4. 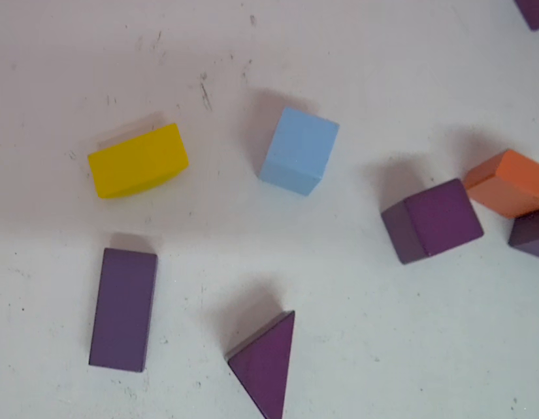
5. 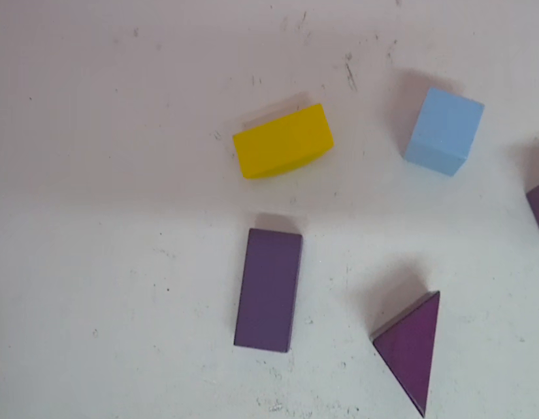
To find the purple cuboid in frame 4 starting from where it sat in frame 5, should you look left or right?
Left
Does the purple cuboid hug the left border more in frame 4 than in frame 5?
Yes
